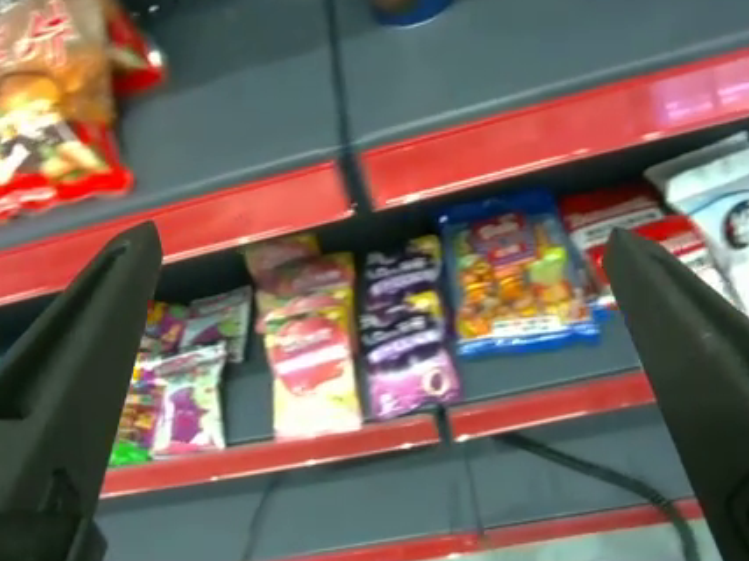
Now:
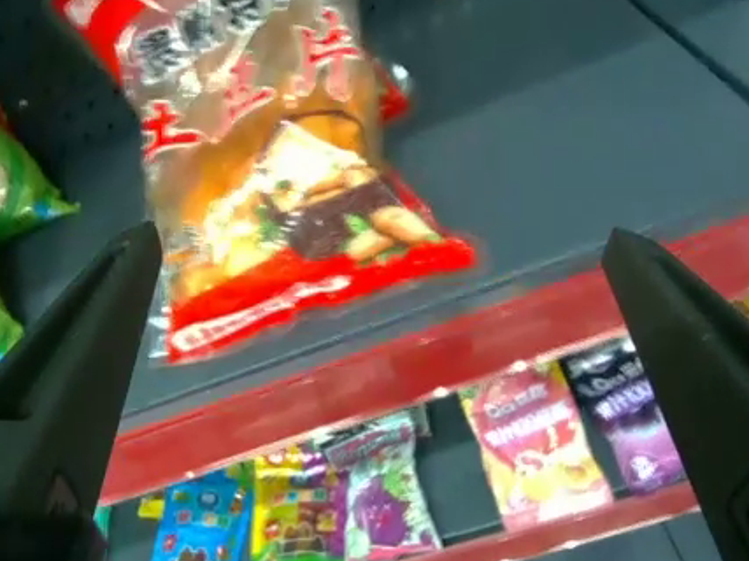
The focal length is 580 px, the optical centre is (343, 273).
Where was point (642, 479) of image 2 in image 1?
[384, 411]
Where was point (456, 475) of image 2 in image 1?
[253, 396]
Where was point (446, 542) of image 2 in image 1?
[228, 445]
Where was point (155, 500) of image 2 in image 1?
hidden
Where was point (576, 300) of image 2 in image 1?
[180, 219]
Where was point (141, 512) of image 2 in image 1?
hidden
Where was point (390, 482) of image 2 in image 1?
[197, 393]
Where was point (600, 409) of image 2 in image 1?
[372, 355]
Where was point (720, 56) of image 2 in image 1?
[346, 67]
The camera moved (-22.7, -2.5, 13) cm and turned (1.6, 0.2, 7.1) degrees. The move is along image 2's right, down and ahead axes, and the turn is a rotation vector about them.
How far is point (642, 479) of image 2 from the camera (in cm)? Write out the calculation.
Same point in image 1: (384, 411)
Lens distortion: small
Without the rotation = (384, 411) rotated by (-1.6, -0.2, -7.1) degrees = (400, 422)
Disparity in x = 400 - 642 = -242 px
Pixels from centre = 400 - 343 = 57 px
Depth = (focal length * move right - pixels from centre * move ahead) / disparity = (580 * (-22.7) - 57 * 13) / (-242) = (-13166 - 741) / (-242) = -13907 / (-242) = 57.5 cm
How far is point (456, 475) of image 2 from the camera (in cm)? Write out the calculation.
Same point in image 1: (253, 396)
Lens distortion: small
Without the rotation = (253, 396) rotated by (-1.6, -0.2, -7.1) degrees = (267, 423)
Disparity in x = 267 - 456 = -189 px
Pixels from centre = 267 - 343 = -76 px
Depth = (focal length * move right - pixels from centre * move ahead) / disparity = (580 * (-22.7) - (-76) * 13) / (-189) = (-13166 - (-988)) / (-189) = -12178 / (-189) = 64.4 cm
